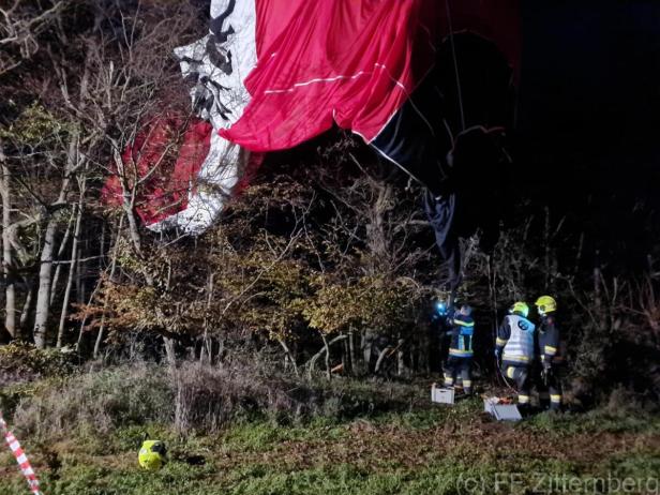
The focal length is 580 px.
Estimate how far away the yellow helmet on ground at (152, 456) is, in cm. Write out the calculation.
Endpoints: (151, 439), (151, 470)
Real span ≈ 29.9 cm
Span in pixels = 470 − 439 = 31 px
Distance = focal length × real span ÷ span in pixels = 580 × 29.9 ÷ 31 = 559.4 cm
